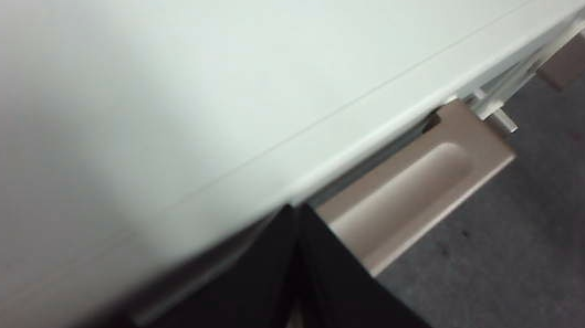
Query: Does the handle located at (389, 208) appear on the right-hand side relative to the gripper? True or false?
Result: True.
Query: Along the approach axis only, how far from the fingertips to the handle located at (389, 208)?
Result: Roughly 0.015 metres.
